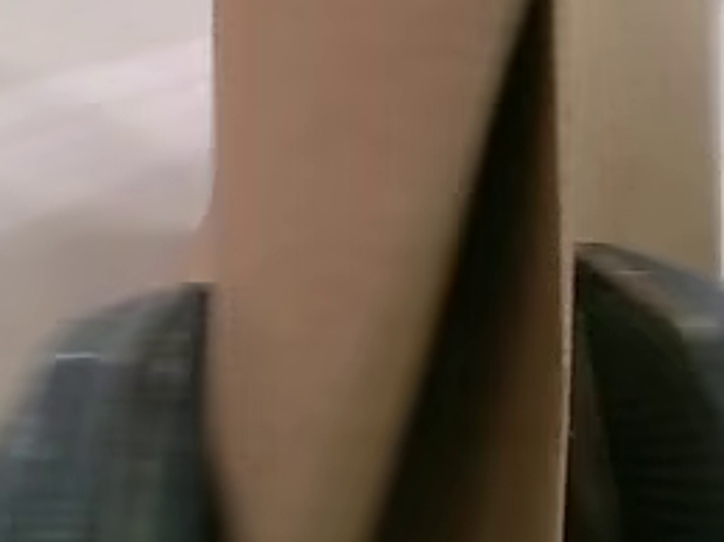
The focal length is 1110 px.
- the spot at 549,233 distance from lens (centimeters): 7
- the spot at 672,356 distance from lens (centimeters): 7
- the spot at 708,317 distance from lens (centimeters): 8
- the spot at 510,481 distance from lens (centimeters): 8
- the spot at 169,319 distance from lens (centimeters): 8
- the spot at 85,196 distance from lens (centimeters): 28
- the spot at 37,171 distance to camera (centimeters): 29
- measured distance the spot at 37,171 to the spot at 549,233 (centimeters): 24
